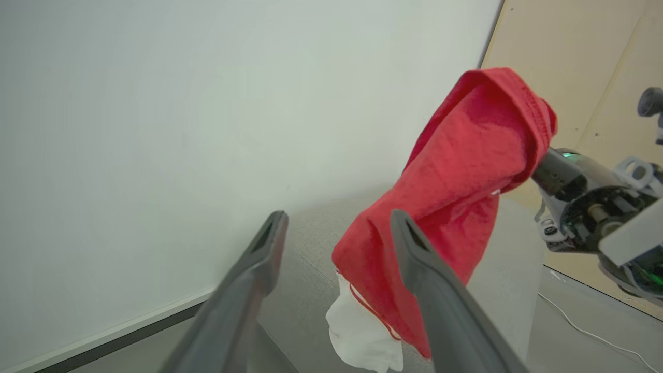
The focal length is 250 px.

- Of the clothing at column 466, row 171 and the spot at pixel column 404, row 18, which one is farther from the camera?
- the spot at pixel column 404, row 18
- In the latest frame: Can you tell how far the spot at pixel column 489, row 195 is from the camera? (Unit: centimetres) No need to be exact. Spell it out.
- sixteen centimetres
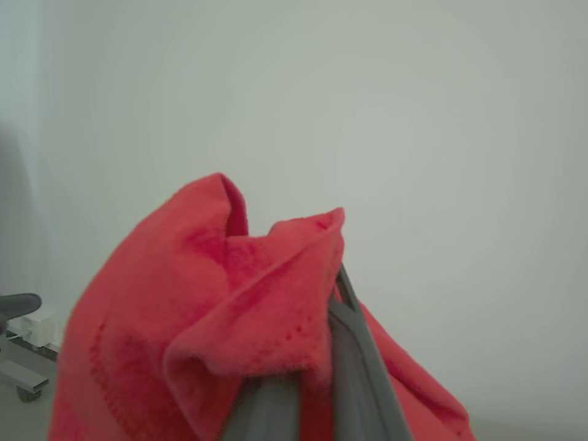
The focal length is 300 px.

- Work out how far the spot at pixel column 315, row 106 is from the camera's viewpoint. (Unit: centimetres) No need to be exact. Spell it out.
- fifty-nine centimetres
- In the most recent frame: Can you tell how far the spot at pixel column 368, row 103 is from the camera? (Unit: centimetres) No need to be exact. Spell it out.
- fifty-five centimetres
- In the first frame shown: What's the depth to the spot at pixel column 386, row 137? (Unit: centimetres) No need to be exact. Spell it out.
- one hundred one centimetres
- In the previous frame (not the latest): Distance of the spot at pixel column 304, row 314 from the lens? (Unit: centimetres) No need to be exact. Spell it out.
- forty-eight centimetres
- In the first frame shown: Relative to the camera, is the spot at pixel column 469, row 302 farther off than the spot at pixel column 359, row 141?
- no
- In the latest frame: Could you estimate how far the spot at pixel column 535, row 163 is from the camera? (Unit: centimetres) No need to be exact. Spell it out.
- forty-six centimetres
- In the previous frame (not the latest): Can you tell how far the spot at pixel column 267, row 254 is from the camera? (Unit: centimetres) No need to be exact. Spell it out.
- eight centimetres
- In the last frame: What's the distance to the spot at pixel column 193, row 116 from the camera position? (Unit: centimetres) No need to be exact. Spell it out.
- sixty-nine centimetres
